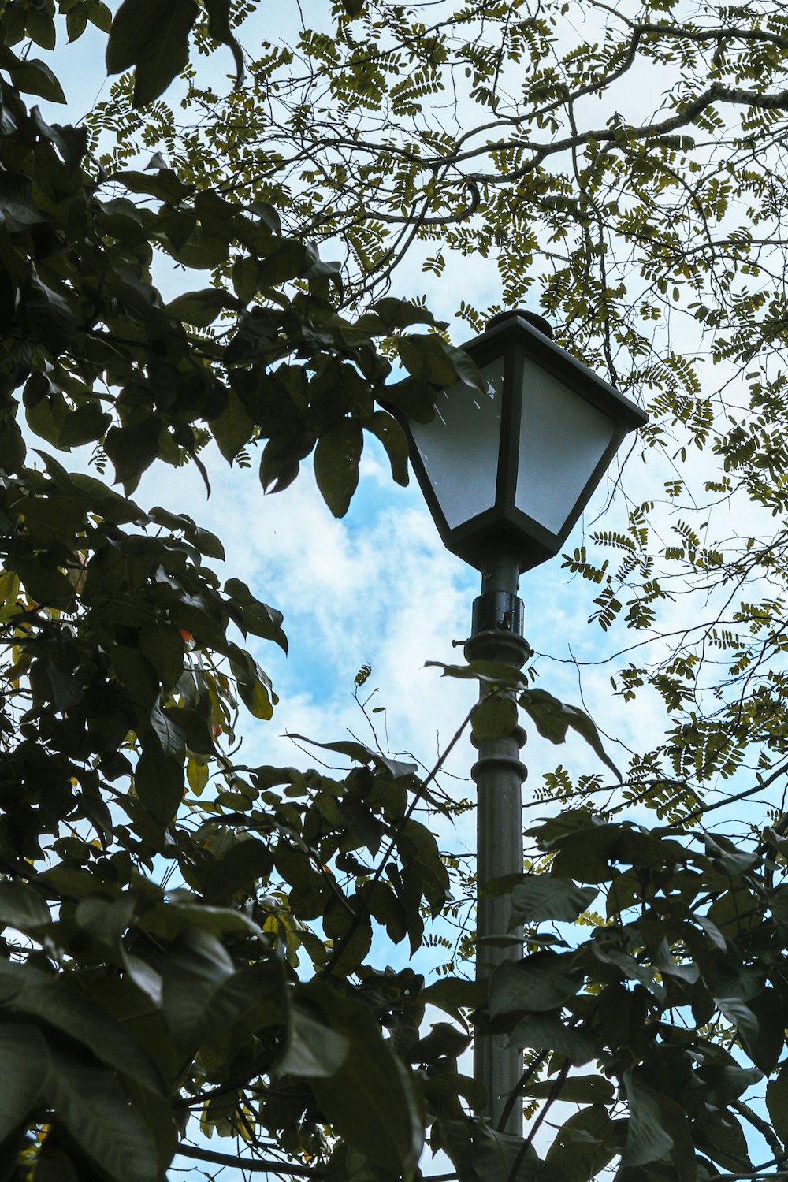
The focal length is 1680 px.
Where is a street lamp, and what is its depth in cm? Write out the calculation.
Location: (509, 529)
Endpoints: (492, 1115), (521, 317)
Span in the image = √((521 - 492)² + (1115 - 317)²) = 799 px
Physical span ≈ 135.1 cm
Depth = focal length × physical span / span in the image = 1680 × 135.1 / 799 = 284.1 cm
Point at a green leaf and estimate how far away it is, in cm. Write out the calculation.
Location: (368, 1089)
Endpoints: (325, 987), (405, 1176)
Span in the image = √((405 - 325)² + (1176 - 987)²) = 205 px
Physical span ≈ 18.9 cm
Depth = focal length × physical span / span in the image = 1680 × 18.9 / 205 = 154.9 cm
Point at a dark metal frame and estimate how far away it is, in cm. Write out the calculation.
Location: (504, 508)
Endpoints: (483, 570), (551, 340)
Span in the image = √((551 - 483)² + (570 - 340)²) = 240 px
Physical span ≈ 40.6 cm
Depth = focal length × physical span / span in the image = 1680 × 40.6 / 240 = 284.2 cm
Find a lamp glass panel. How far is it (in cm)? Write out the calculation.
Location: (463, 446)
Endpoints: (451, 529), (482, 366)
Span in the image = √((482 - 451)² + (529 - 366)²) = 166 px
Physical span ≈ 28.2 cm
Depth = focal length × physical span / span in the image = 1680 × 28.2 / 166 = 285.4 cm
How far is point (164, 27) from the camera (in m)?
1.769
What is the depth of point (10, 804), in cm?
244.9
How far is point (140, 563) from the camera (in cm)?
228.3
